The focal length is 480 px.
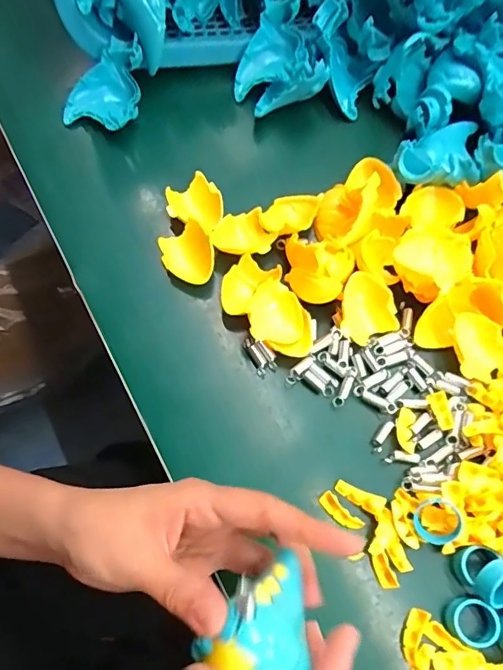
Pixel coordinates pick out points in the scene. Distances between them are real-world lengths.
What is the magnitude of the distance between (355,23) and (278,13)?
6.2 cm

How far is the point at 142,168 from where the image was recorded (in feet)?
1.477

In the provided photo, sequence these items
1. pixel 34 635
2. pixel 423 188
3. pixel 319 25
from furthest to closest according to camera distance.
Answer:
pixel 319 25 → pixel 423 188 → pixel 34 635

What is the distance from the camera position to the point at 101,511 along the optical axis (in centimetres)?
22.1

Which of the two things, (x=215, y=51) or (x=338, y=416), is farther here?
(x=215, y=51)

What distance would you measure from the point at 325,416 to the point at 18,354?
0.571 meters

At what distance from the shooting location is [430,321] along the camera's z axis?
1.100ft

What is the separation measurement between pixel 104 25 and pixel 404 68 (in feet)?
0.768

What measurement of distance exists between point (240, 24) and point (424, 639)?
0.481 m

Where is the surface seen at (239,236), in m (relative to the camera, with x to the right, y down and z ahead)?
(-0.011, -0.065, 0.358)

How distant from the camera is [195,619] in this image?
17.5 cm

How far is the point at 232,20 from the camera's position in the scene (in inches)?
17.53

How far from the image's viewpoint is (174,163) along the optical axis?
0.468 meters

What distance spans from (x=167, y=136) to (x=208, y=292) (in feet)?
0.571

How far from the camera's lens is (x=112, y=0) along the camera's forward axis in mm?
396

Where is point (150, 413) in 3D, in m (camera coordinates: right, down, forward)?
(-0.072, 0.058, 0.323)

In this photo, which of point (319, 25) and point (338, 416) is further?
point (319, 25)

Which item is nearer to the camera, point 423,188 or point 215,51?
point 423,188

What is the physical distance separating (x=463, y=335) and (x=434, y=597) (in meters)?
0.166

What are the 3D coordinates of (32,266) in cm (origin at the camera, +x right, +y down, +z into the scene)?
(-33.2, -9.5, 71.3)

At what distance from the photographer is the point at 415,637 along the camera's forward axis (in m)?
0.255

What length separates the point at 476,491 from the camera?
28.3 centimetres

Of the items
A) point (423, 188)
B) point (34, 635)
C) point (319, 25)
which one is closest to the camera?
point (34, 635)
